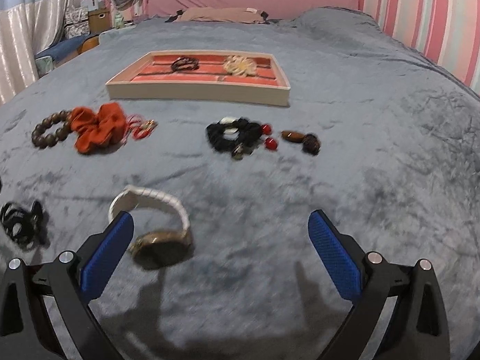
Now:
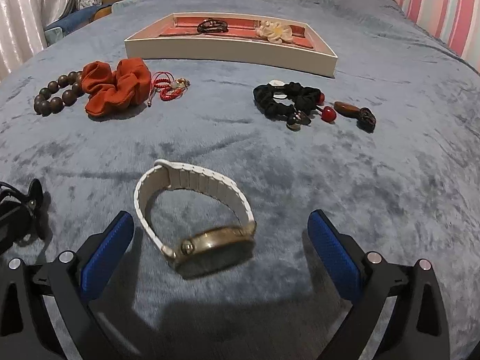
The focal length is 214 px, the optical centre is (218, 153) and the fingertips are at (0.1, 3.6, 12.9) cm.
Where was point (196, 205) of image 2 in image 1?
[155, 219]
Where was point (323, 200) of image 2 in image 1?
[254, 215]
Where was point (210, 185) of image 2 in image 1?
[162, 205]
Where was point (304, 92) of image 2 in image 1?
[248, 127]
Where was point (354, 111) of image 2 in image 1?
[299, 138]
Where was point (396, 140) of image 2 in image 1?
[342, 160]
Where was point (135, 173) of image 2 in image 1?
[112, 197]
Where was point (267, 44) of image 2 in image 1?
[224, 83]
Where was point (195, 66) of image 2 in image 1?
[164, 106]
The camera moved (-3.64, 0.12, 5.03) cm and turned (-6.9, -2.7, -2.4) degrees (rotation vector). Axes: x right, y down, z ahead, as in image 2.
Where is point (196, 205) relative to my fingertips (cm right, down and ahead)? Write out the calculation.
Same point in image 1: (155, 219)
Lens distortion: too large to triangulate
Estimated depth ≈ 13.7 cm
Right of the camera = (x − centre x) × depth ÷ focal length = (196 − 218) × 13.7 ÷ 214 = -1.4 cm
Down from the camera = (y − centre y) × depth ÷ focal length = (205 − 153) × 13.7 ÷ 214 = 3.3 cm
From the fingertips = (right, down, depth) − fingertips = (-1.4, 3.3, 13.7) − (0.1, 3.6, 12.9) = (-1.5, -0.3, 0.8) cm
Is that point where the fingertips would close? maybe
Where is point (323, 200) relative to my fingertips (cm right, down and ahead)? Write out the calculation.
Same point in image 1: (254, 215)
Lens distortion: too large to triangulate
Estimated depth ≈ 14.0 cm
Right of the camera ≈ 7.6 cm
Down from the camera ≈ 3.5 cm
From the fingertips = (right, down, depth) − fingertips = (7.6, 3.5, 14.0) − (0.1, 3.6, 12.9) = (7.5, -0.1, 1.1) cm
Is that point where the fingertips would close? no
